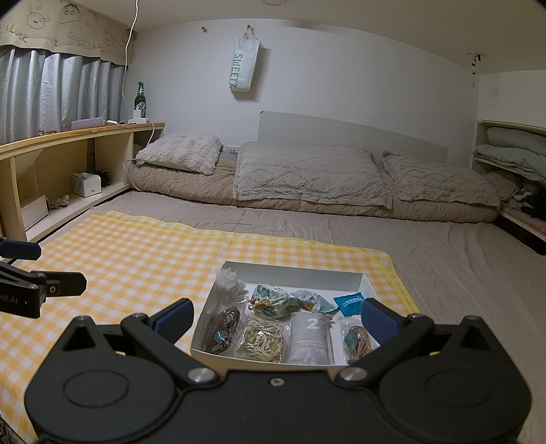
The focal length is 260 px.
What's the camera depth reading for the white fabric flower near x=229, y=284?
(A) 9.3 inches
(B) 13.4 inches
(C) 27.3 inches
(D) 19.1 inches

D

Range to the yellow checked cloth near x=141, y=259?
(A) 24.4 inches
(B) 34.7 inches
(C) 17.2 inches

A

Depth of the teal patterned pouch near x=272, y=301 from the viewer?
(A) 11.3 inches
(B) 18.2 inches

B

